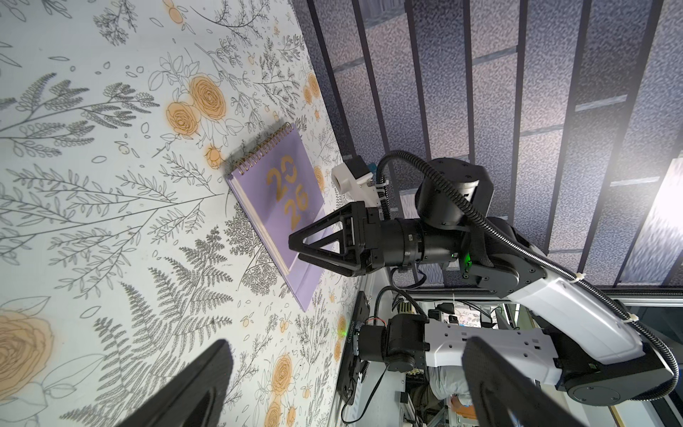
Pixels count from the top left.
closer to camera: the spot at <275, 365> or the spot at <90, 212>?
the spot at <90, 212>
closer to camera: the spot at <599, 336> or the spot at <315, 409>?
the spot at <599, 336>
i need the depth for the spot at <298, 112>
39.9 centimetres
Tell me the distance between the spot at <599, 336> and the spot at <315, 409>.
38.4 centimetres
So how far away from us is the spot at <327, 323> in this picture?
41.9 centimetres
